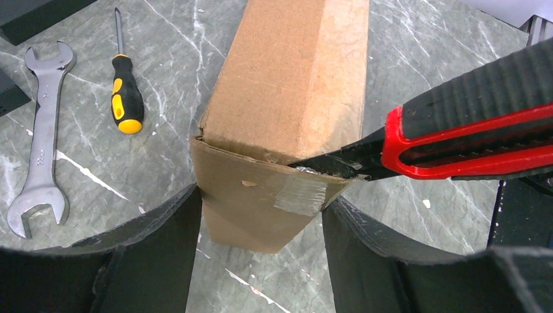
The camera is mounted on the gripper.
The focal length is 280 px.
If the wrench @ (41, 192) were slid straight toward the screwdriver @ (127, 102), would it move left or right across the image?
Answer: right
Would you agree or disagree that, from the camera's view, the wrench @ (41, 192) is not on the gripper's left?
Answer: disagree
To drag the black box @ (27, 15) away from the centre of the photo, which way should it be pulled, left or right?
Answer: left
